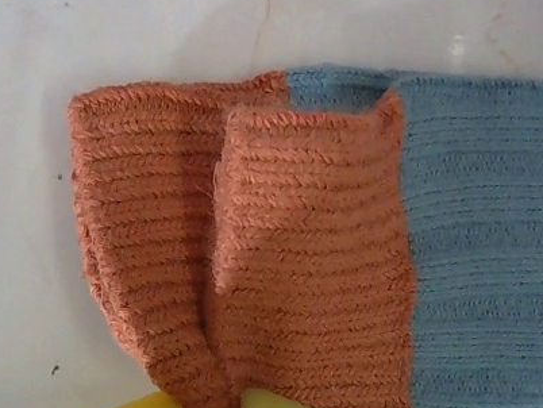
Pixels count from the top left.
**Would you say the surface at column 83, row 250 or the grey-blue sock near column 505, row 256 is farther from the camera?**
grey-blue sock near column 505, row 256

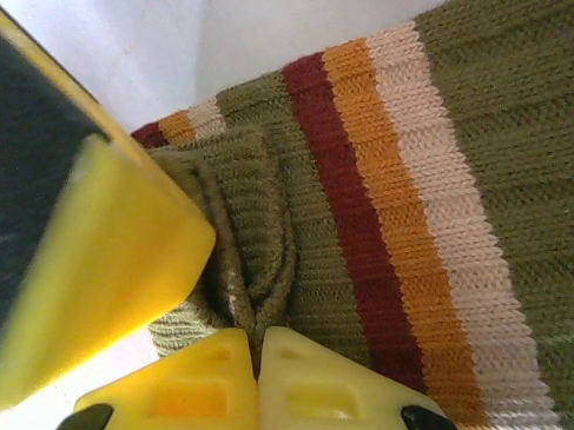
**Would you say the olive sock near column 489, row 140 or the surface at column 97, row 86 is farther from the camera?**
surface at column 97, row 86

